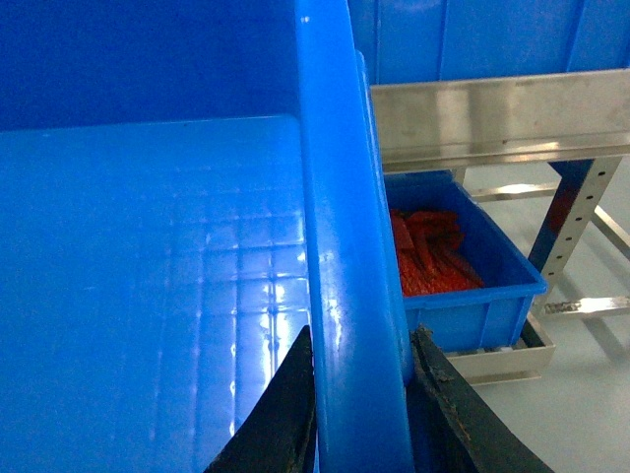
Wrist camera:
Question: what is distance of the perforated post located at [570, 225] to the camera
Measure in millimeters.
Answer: 783 mm

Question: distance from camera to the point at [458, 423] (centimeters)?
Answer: 6.7 cm

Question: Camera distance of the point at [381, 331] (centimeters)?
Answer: 7.8 cm

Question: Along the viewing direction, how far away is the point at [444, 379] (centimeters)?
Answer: 7.5 cm

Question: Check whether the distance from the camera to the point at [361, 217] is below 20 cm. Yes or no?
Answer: yes

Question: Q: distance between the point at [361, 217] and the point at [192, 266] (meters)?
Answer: 0.184 m

